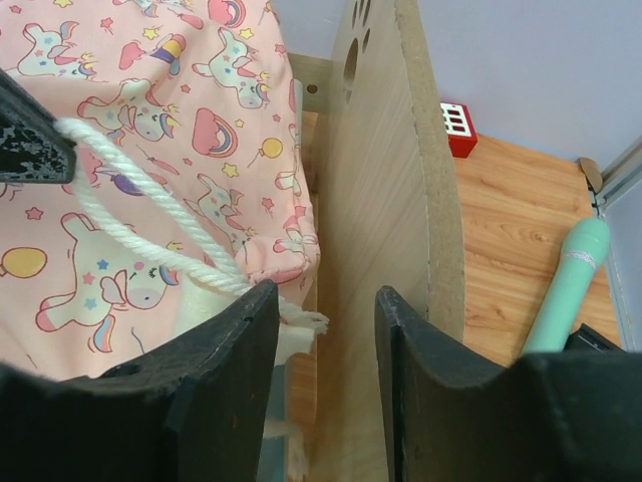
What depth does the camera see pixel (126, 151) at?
0.254 m
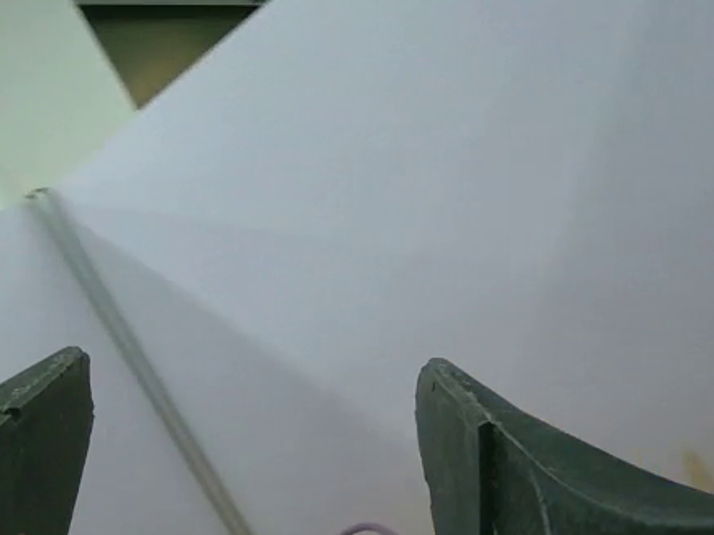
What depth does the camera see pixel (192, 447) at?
1.254 m
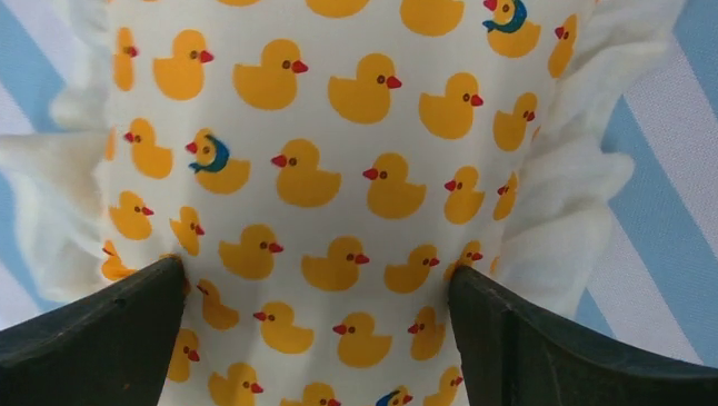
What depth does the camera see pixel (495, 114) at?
0.118 m
